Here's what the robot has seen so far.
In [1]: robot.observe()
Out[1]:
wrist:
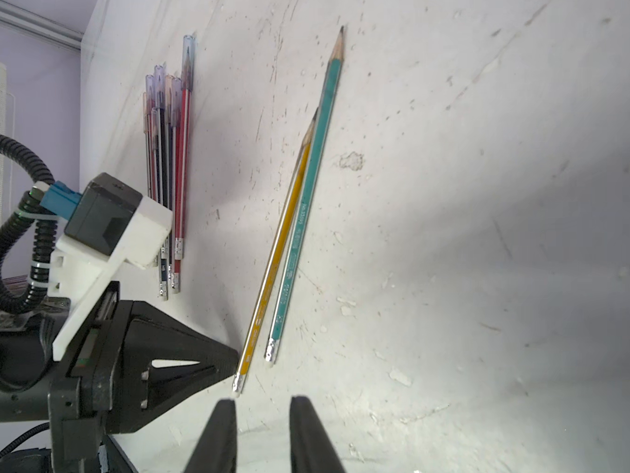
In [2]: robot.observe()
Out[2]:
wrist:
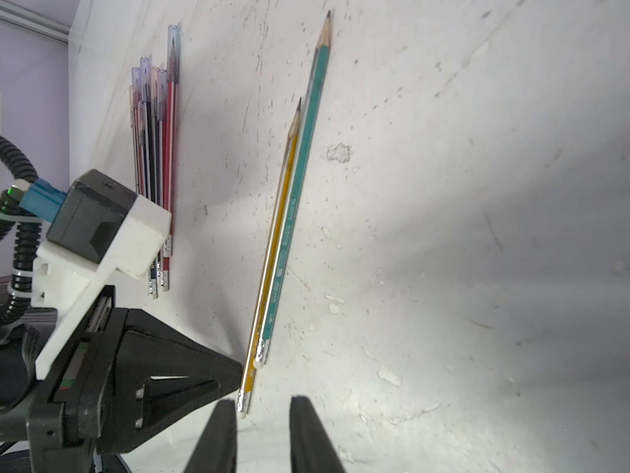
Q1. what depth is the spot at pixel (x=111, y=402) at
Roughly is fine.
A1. 15 centimeters

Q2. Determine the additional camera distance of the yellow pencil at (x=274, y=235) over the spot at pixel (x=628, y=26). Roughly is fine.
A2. 8 centimeters

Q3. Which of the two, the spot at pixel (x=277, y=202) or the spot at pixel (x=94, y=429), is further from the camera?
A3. the spot at pixel (x=277, y=202)

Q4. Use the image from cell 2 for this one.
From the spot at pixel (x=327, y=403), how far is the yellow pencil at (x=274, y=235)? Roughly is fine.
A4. 9 centimeters

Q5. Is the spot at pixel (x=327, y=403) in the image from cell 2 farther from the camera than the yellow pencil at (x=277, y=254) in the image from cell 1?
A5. no

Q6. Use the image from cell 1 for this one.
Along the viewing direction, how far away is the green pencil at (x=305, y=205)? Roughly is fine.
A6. 18 centimeters

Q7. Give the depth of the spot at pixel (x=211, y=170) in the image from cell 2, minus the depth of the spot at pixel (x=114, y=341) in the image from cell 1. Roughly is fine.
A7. 7 centimeters

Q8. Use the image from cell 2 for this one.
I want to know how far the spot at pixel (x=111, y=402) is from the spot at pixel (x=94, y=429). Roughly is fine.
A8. 2 centimeters

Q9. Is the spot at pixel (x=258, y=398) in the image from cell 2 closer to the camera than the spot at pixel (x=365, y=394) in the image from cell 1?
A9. no

